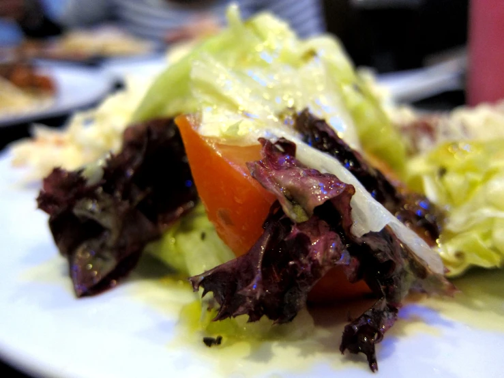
the purple lettuce leaf at pixel <314, 254> or the point at <234, 106> in front - the purple lettuce leaf at pixel <314, 254>
closer to viewer the crisp iceberg lettuce at pixel <273, 86> vs the orange tomato wedge - the orange tomato wedge
spatial distance the point at <234, 106> to the purple lettuce leaf at pixel <314, 254> - 6 centimetres
est. distance the crisp iceberg lettuce at pixel <273, 86> to the orange tomato wedge at pixel <243, 202> - 5 centimetres
measured depth of the point at <294, 293> - 16 centimetres
the point at <339, 119> depth value - 21 centimetres
